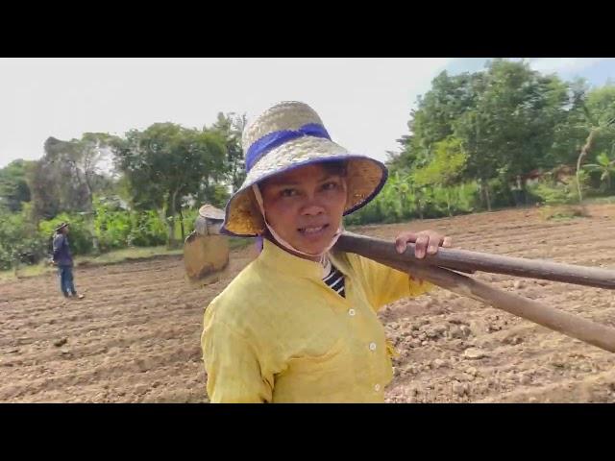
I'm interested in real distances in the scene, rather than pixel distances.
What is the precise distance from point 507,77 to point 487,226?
2.24m

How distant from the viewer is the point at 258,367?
787mm

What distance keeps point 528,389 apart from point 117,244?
6.36 meters

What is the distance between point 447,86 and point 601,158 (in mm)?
2843

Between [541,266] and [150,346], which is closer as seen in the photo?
[541,266]

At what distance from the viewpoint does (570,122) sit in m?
7.77

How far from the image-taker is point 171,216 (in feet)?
24.8

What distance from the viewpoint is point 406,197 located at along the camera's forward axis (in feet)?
28.9

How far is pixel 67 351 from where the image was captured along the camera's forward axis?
4238 millimetres

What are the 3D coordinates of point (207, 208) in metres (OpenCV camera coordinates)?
(-0.25, -0.05, 1.39)

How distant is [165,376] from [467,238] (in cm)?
459

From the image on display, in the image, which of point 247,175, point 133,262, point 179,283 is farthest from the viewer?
point 133,262

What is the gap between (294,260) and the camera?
0.88m

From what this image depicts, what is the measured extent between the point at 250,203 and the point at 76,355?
147 inches

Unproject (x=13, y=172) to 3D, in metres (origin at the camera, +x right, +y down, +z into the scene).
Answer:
(-3.63, -0.72, 6.82)

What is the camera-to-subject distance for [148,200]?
758 centimetres

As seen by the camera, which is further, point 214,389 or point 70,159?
point 70,159

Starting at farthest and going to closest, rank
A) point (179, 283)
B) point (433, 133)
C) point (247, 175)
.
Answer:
point (433, 133)
point (179, 283)
point (247, 175)

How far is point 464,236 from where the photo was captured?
23.8ft

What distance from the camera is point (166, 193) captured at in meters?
7.53

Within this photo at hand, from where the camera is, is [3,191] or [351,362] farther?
[3,191]

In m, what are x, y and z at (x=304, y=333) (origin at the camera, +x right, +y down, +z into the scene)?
(-0.01, 0.15, 0.83)

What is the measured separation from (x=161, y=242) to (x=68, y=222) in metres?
1.37
